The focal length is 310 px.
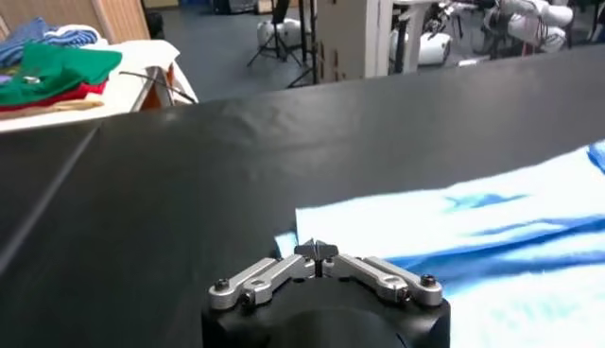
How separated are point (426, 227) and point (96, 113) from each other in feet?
1.976

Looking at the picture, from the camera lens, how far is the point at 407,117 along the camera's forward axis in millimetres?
484

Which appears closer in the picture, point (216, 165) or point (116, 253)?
point (116, 253)

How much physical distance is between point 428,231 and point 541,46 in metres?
2.251

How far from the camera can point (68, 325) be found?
249mm

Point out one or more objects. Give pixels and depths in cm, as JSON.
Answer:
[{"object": "shirt", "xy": [454, 228], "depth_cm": 27.8}]

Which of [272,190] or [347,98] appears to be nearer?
[272,190]

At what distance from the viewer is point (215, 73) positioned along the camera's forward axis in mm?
3098

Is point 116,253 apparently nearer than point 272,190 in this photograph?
Yes

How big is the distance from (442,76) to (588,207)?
0.383m

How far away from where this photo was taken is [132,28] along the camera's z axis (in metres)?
2.010

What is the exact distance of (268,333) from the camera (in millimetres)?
135

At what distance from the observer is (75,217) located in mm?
351

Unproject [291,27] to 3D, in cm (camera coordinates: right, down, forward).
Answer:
(-12.5, -162.4, 342.4)

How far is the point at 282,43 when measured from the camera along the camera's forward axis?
3257 mm

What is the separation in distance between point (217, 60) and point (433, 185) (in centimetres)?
346.7

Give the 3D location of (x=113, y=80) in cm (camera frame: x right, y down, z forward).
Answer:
(-42.7, -21.2, 69.6)

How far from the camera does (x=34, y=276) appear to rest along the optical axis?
29.0cm
